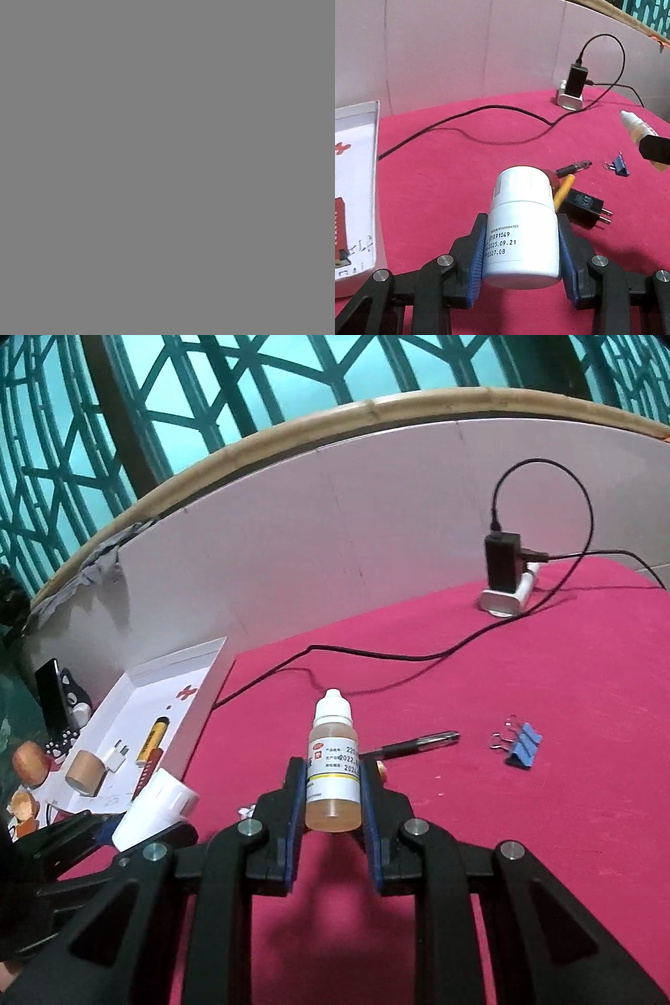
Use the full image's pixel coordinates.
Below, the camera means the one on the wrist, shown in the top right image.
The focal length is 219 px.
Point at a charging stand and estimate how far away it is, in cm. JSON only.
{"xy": [571, 93], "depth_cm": 45.3}
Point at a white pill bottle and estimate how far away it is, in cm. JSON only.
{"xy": [522, 230], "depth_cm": 8.9}
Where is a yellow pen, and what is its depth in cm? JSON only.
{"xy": [564, 193], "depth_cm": 23.5}
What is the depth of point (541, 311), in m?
0.15
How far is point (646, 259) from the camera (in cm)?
20.0
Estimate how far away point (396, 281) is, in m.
0.07
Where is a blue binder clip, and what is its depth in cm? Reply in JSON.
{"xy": [618, 163], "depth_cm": 31.9}
